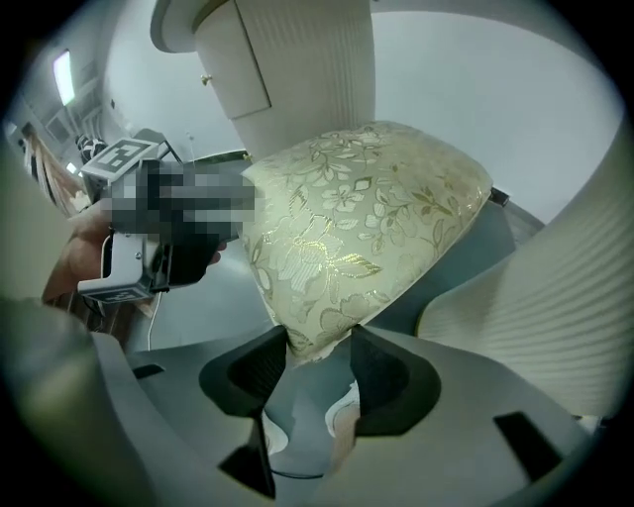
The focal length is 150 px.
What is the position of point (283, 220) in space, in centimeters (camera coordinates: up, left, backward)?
(2.6, 2.8, -11.8)

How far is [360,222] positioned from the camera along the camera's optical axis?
0.110 meters

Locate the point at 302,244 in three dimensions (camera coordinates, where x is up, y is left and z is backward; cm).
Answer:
(0.6, 1.1, -10.9)

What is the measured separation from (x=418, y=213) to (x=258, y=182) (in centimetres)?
14.9

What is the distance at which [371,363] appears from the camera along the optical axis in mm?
68

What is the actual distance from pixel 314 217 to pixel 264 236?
0.141ft

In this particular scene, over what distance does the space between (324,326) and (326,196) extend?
9.9cm

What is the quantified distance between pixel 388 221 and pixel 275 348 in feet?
0.388

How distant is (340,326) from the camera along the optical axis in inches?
3.61

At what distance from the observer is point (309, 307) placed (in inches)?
3.80

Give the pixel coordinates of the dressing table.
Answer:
[296, 70]

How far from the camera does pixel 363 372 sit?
2.96 inches

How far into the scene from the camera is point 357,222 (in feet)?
0.361

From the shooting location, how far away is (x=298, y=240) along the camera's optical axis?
11.1 centimetres

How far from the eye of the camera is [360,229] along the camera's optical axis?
108 mm
